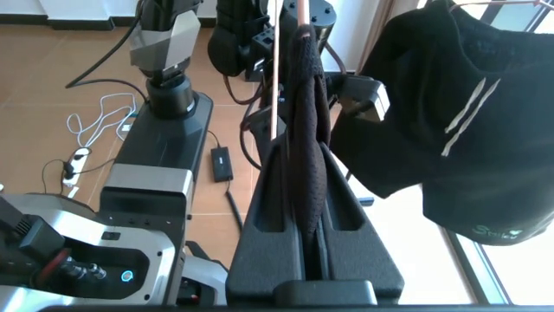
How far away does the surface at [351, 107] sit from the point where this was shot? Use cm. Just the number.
40.7
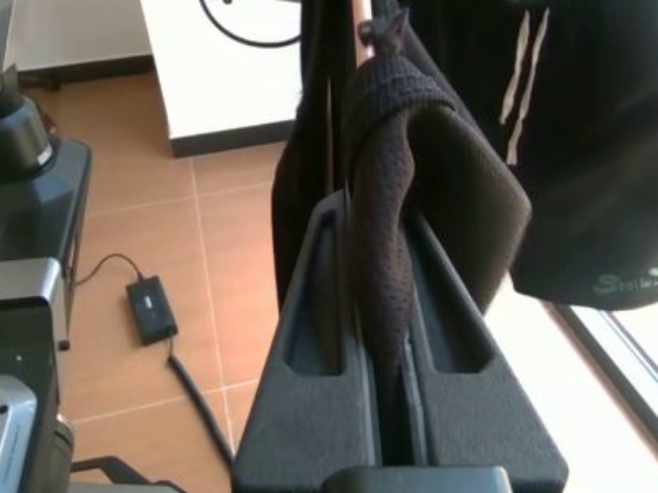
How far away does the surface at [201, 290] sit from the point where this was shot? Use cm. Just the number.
157.3
